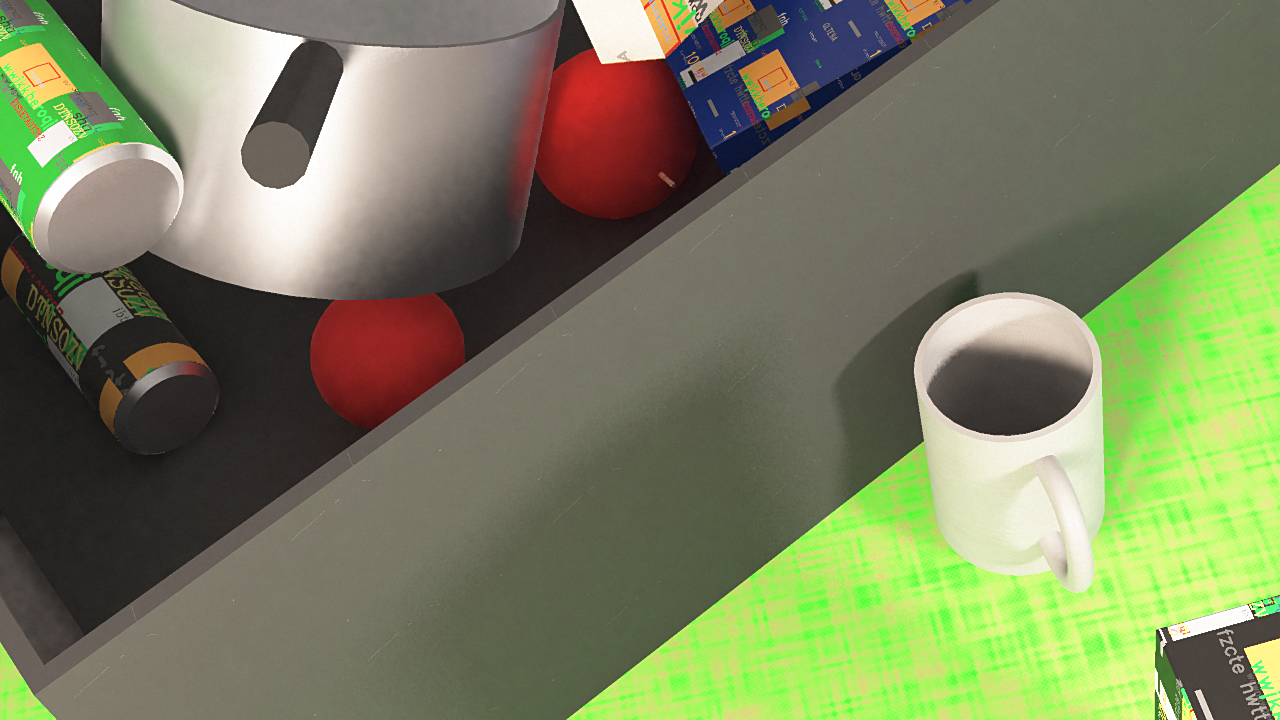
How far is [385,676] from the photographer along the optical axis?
0.742 m

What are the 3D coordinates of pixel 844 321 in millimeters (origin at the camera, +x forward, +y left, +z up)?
(789, -79, 15)

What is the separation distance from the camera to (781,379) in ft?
2.580

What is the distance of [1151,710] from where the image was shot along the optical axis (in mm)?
792

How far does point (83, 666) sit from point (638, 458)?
0.220 meters

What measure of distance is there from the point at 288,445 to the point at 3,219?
0.199 meters

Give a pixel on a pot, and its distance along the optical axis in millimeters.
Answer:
(382, 153), 831 millimeters

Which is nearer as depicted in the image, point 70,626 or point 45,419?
point 70,626

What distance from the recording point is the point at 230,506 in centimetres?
93.5

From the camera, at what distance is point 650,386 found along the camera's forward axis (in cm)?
73.6

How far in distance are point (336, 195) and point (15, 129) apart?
0.129 meters

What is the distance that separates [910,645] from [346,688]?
0.237 meters

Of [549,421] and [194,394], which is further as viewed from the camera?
[194,394]

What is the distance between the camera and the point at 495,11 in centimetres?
96.9

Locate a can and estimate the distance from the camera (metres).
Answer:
(115, 349), 0.934 metres

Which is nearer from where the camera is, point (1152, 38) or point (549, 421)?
point (549, 421)

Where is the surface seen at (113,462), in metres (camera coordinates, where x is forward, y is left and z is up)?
(0.964, 0.249, -0.049)

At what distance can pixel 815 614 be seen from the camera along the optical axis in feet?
2.775

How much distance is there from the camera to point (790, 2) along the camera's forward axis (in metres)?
0.893
